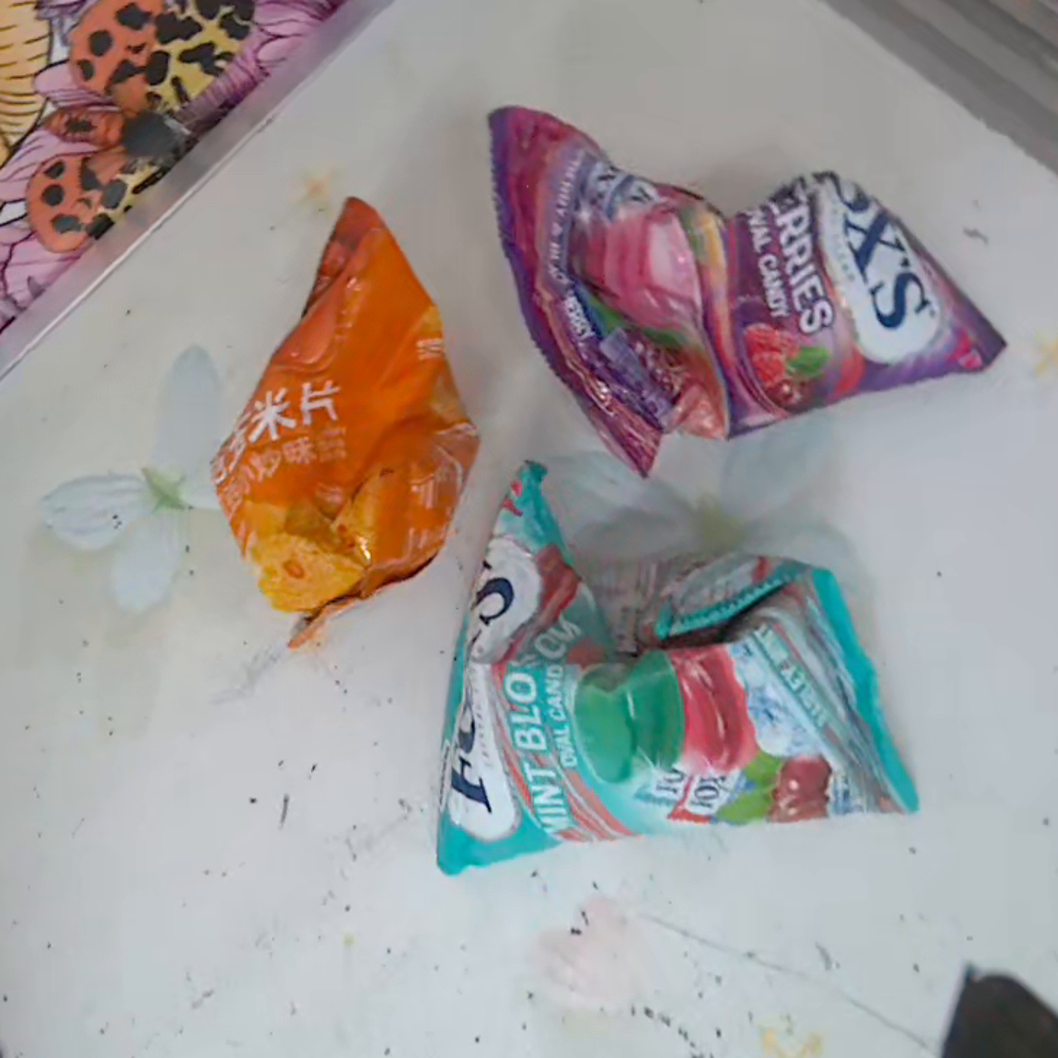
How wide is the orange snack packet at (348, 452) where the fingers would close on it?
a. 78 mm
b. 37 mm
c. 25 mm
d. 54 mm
a.

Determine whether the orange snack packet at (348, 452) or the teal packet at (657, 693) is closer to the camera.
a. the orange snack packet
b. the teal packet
b.

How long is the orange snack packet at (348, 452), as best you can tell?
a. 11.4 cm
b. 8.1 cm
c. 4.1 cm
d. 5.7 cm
a.

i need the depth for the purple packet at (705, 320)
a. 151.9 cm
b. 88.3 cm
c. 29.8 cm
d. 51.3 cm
c.

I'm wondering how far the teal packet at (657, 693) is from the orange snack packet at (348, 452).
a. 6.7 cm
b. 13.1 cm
b.

